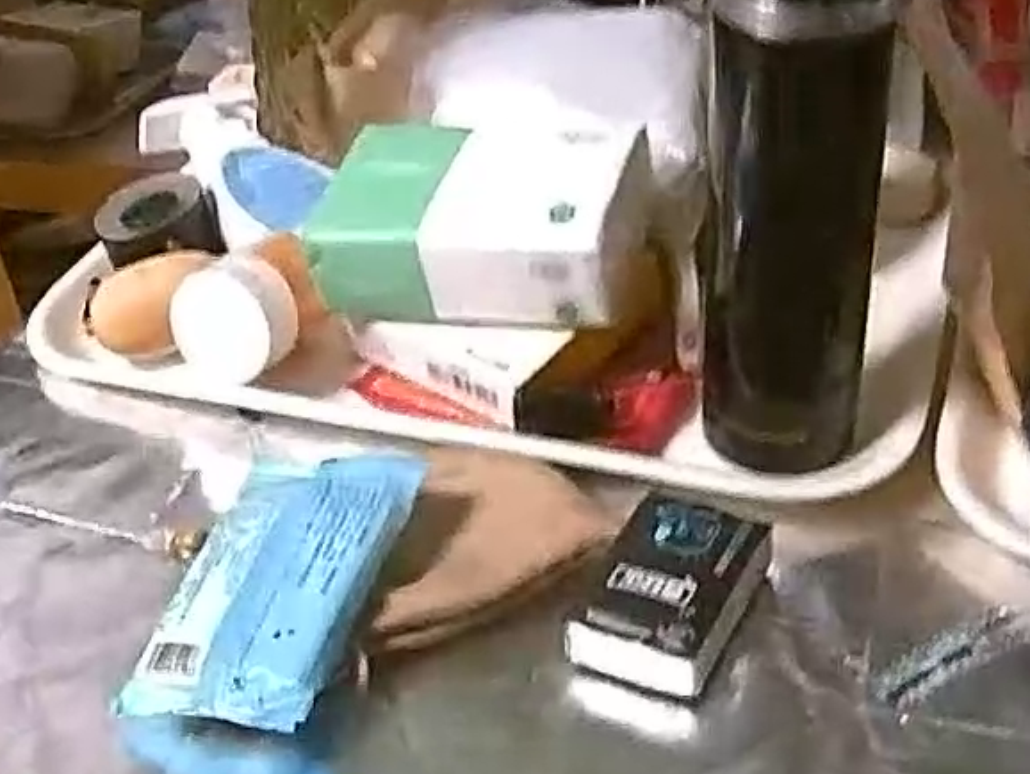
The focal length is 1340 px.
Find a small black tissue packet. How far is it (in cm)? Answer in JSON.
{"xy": [667, 605], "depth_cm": 45.4}
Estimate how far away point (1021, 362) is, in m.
0.507
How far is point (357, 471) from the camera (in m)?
0.503
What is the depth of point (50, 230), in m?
1.043
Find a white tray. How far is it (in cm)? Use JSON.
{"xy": [82, 371], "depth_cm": 60.4}
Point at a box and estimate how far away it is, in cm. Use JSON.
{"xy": [449, 225], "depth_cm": 53.1}
